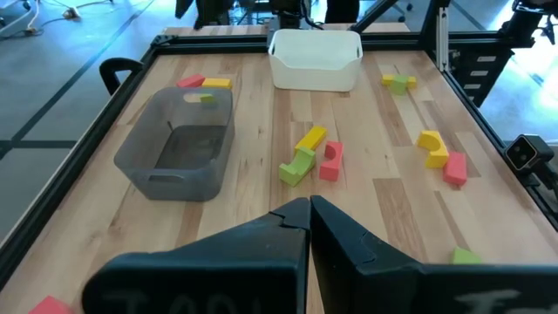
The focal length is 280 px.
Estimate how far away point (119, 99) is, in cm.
59.0
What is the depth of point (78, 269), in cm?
35.5
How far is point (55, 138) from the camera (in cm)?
169.4
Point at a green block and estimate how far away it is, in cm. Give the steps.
Location: (293, 171)
Edges: (283, 180), (310, 150)
Apparent size = sqrt((310 - 283)^2 + (180 - 150)^2) = 40 px
True size ≈ 6.6 cm
Distance from the camera = focal length * true size / apparent size = 280 * 6.6 / 40 = 46.2 cm
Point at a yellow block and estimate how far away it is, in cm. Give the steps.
Location: (431, 142)
Edges: (425, 130), (440, 167)
Apparent size = sqrt((440 - 425)^2 + (167 - 130)^2) = 40 px
True size ≈ 6.8 cm
Distance from the camera = focal length * true size / apparent size = 280 * 6.8 / 40 = 47.6 cm
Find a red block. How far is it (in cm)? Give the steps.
Location: (330, 166)
Edges: (327, 180), (334, 142)
Apparent size = sqrt((334 - 327)^2 + (180 - 142)^2) = 39 px
True size ≈ 6.3 cm
Distance from the camera = focal length * true size / apparent size = 280 * 6.3 / 39 = 45.2 cm
